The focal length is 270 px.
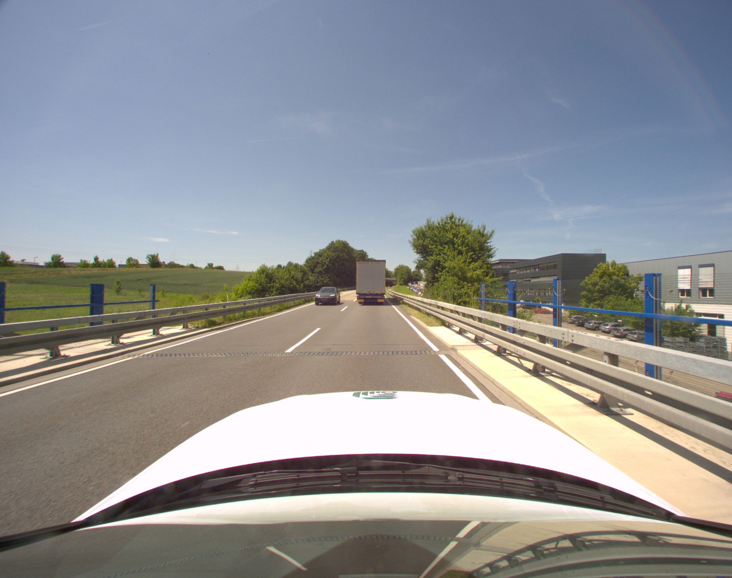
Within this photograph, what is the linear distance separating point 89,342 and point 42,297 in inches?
2391

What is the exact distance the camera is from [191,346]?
7395 millimetres

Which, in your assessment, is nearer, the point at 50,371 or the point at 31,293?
the point at 50,371

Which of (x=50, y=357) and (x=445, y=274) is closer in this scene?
(x=50, y=357)

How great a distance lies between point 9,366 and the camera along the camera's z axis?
5.12 m

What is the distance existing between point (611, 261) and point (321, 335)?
68040 millimetres

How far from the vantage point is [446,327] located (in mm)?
9408

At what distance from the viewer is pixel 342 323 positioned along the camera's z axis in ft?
39.2

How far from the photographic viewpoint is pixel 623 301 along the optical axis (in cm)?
4862

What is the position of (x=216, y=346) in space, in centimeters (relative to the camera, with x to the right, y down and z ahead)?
(-412, 155, 728)

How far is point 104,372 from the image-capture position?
16.9 ft

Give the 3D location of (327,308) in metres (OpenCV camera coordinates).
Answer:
(-3.19, 1.53, 19.88)

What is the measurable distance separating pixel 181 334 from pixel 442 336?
826cm

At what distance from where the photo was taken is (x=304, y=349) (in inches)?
264

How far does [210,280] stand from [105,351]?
248 ft

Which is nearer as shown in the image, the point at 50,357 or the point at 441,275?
the point at 50,357

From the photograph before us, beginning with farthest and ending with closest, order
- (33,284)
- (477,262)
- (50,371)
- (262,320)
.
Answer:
(33,284) → (477,262) → (262,320) → (50,371)

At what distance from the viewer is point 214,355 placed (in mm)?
6308

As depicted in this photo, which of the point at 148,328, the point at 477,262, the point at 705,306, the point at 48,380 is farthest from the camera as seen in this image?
the point at 705,306

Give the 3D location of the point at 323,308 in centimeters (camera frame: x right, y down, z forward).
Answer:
(-345, 153, 1983)

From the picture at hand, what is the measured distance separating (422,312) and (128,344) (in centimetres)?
1141

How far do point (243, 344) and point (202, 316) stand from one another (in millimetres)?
4330

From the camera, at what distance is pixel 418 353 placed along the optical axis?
6254 millimetres
